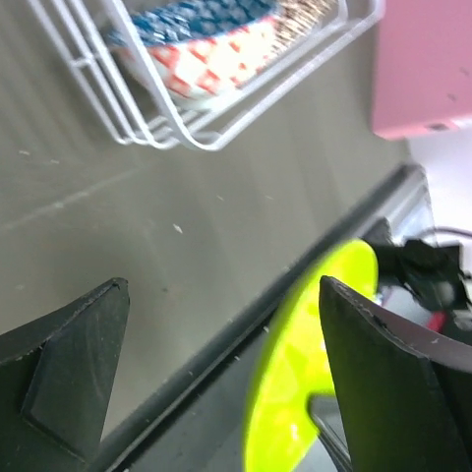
Suppose the rack seen at 126,113 gets bumped rightward in the photo. Does that move it toward the centre? -> Yes
Does the part of the rack seen at 126,113 lie within pixel columns width / 2 to width? -> No
